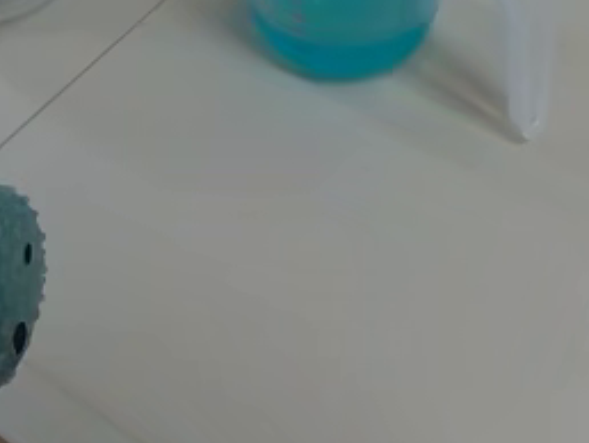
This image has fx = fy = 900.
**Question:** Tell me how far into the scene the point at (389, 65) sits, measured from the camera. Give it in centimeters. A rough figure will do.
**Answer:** 36 cm

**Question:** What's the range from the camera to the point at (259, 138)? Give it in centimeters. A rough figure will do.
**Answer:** 36 cm

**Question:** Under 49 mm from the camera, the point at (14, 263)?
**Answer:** no

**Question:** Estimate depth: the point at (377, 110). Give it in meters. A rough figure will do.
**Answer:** 0.36 m

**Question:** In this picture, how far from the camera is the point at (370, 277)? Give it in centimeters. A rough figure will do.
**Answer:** 33 cm

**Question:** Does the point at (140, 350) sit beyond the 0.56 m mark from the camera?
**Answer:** no

